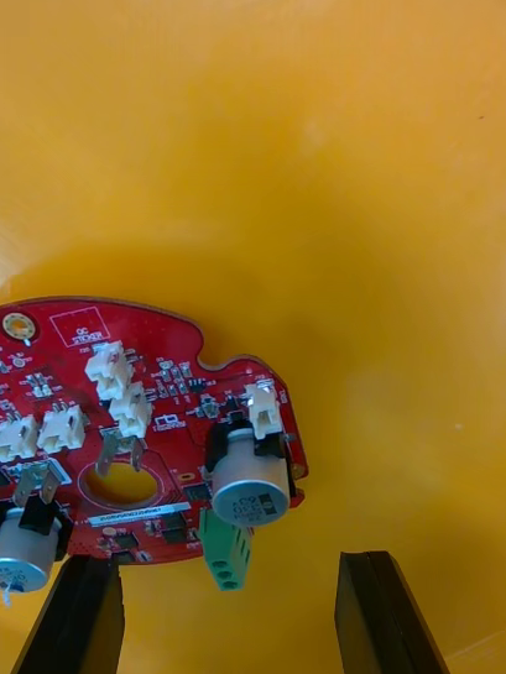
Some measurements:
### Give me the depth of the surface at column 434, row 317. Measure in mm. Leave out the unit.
107

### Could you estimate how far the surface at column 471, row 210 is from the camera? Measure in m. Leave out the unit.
0.096

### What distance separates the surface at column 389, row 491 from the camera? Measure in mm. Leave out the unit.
131

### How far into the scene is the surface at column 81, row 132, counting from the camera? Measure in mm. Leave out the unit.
90

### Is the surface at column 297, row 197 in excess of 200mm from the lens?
No

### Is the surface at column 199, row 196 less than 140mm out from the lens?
Yes

